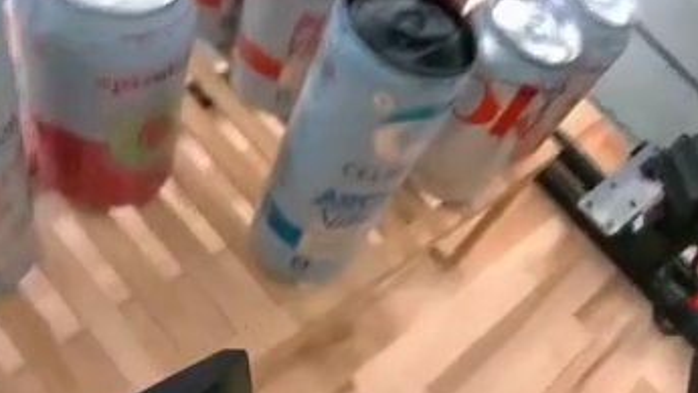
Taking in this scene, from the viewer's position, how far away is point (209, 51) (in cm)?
42.2

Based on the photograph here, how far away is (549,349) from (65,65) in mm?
472

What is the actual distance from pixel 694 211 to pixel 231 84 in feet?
1.41

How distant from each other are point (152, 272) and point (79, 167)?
0.06 meters

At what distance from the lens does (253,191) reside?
0.37m

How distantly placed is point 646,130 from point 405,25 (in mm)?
2275

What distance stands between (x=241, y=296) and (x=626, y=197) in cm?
52.0

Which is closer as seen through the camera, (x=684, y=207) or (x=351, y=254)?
(x=351, y=254)

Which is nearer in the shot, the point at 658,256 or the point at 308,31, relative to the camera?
the point at 308,31

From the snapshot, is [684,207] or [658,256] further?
[658,256]

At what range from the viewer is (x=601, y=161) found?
2.493 ft

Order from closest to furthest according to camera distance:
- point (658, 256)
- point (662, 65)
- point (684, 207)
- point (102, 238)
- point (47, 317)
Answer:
point (47, 317) → point (102, 238) → point (684, 207) → point (658, 256) → point (662, 65)

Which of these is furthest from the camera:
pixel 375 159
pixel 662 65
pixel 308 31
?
pixel 662 65

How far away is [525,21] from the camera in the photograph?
33.5 cm

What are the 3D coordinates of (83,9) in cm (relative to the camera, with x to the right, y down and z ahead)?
(-9.1, -6.4, 24.5)

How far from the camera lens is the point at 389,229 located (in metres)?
0.39

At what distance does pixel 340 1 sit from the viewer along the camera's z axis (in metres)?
0.24

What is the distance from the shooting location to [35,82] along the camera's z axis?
271mm

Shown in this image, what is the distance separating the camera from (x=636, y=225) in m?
0.66

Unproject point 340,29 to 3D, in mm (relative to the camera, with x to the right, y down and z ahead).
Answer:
(-2, -58, 238)

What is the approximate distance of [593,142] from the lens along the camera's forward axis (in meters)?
0.78

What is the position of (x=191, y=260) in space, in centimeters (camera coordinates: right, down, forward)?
(-7.8, 3.3, 33.5)

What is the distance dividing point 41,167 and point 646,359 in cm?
55.0
